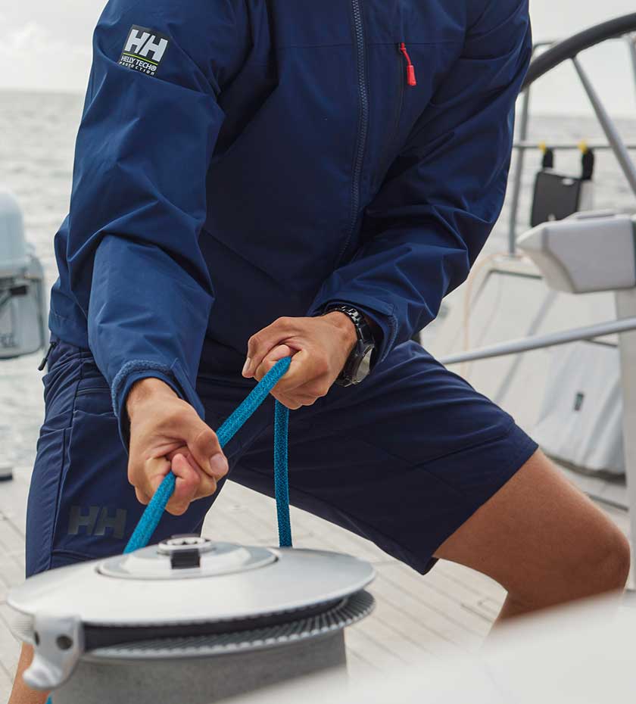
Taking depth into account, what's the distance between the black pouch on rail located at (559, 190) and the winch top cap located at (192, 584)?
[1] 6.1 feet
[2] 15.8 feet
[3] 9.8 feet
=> 3
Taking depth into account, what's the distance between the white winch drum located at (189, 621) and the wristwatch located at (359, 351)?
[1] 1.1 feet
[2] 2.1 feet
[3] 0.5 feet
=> 2
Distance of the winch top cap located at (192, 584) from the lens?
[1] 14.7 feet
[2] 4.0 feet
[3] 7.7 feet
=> 2
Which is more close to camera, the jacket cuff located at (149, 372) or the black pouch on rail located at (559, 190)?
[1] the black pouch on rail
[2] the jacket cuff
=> 2
